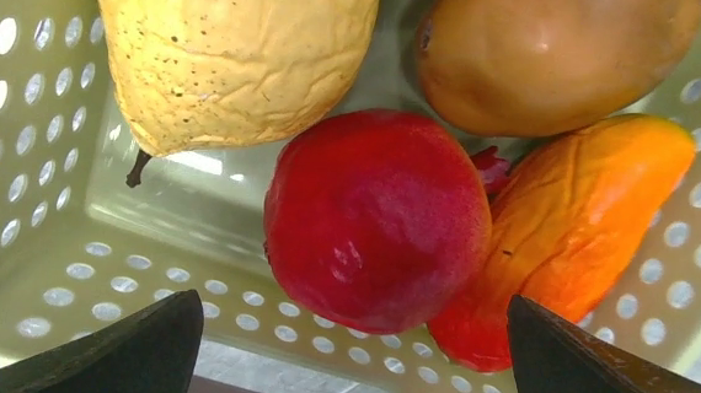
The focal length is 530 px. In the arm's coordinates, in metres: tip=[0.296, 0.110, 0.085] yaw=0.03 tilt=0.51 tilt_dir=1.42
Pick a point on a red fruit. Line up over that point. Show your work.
Red fruit: at (378, 221)
Going straight down, the gripper lands at: (351, 296)
Error right in the image ≈ 0.008 m
Error up in the image ≈ 0.023 m
Image right, in the arm's axes = (cos(yaw), sin(yaw)) = (cos(0.03), sin(0.03)) = (1.000, 0.030)
Image up, in the arm's axes = (-sin(yaw), cos(yaw)) = (-0.030, 1.000)
Move = error right * image right + error up * image up = 0.008 * (1.000, 0.030) + 0.023 * (-0.030, 1.000) = (0.007, 0.023) m
New position = tip + move = (0.296, 0.110) + (0.007, 0.023) = (0.303, 0.133) m
Length of the move = sqrt(0.007^2 + 0.023^2) = 0.024 m
Lined up before moving (within 0.02 m)? 0.024 >= 0.02, so no
